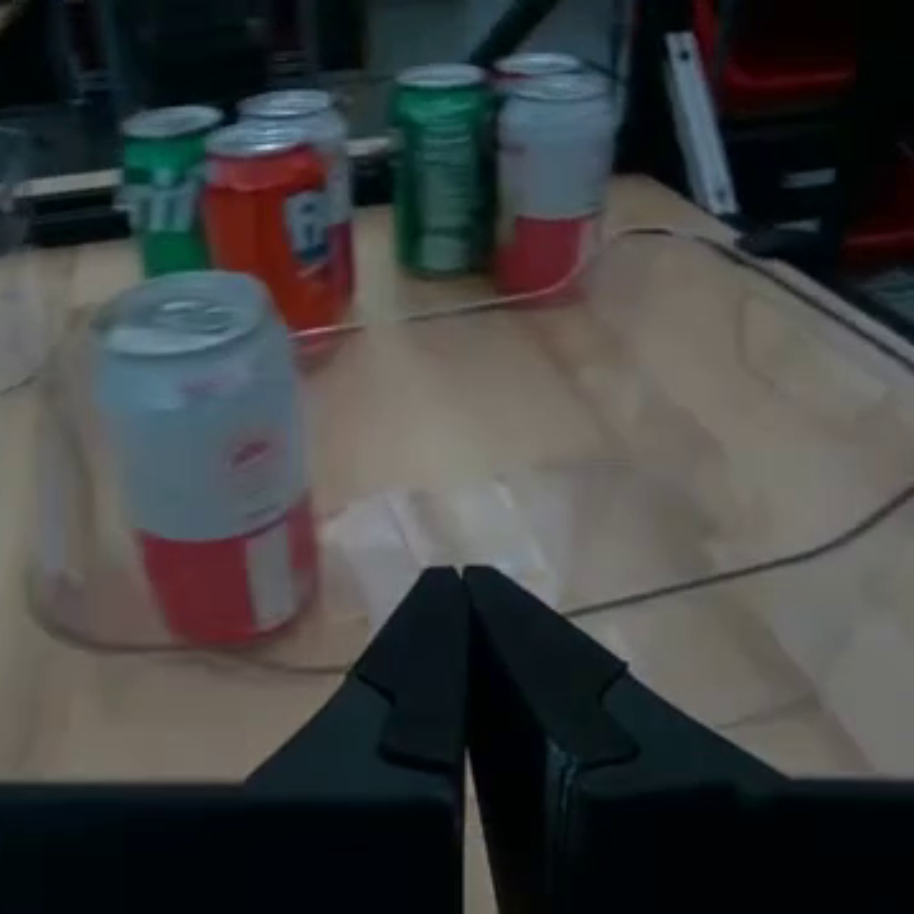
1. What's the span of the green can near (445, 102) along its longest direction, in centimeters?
Looks like 12.7 centimeters.
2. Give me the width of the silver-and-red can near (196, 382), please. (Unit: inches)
Around 2.3 inches across.
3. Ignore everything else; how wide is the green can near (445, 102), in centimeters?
I'd say 6.0 centimeters.
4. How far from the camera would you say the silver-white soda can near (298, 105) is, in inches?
Around 18.1 inches.
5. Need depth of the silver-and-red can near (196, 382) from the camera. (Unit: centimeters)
23.7 centimeters from the camera.
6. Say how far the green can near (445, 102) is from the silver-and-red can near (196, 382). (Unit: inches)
The distance is about 12.9 inches.
